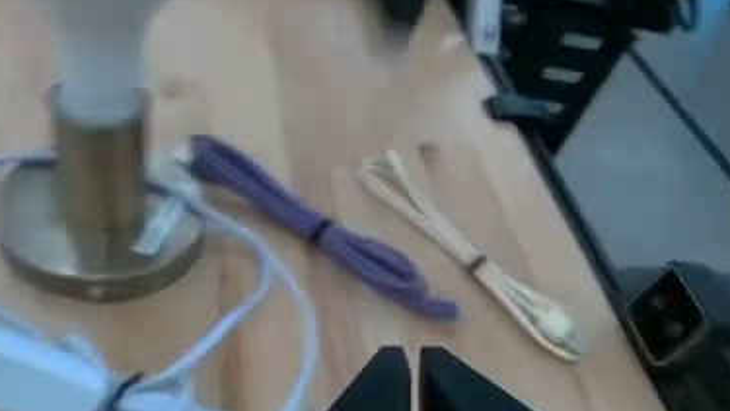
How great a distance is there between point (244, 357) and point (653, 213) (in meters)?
1.913

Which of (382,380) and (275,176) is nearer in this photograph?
(382,380)

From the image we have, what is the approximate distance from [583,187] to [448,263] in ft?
5.553

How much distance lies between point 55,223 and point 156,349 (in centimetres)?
7.7

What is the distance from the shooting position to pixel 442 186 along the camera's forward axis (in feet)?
1.377

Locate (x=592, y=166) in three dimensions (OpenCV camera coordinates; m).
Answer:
(0.729, -0.122, 2.052)

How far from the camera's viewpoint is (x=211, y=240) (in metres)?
0.332

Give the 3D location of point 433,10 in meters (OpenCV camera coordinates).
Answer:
(0.064, -0.182, 0.612)

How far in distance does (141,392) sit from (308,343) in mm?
87

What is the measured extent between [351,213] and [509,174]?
133mm

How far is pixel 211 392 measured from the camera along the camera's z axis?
10.56 inches

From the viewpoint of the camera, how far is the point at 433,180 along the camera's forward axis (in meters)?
0.422

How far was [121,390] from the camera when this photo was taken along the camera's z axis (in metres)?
0.237

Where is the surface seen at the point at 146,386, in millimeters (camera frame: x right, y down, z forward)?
(-86, 71, 241)

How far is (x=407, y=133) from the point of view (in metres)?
0.452

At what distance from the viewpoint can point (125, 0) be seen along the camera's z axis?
0.663 ft

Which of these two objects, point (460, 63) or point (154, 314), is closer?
point (154, 314)

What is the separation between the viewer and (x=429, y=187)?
0.414 metres

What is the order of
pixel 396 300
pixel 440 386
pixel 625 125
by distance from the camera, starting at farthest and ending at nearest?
pixel 625 125, pixel 396 300, pixel 440 386

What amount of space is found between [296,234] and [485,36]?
316 millimetres

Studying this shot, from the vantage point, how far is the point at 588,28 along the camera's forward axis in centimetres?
70.5

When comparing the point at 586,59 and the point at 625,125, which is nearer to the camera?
the point at 586,59

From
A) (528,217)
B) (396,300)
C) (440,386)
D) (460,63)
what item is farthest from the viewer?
(460,63)
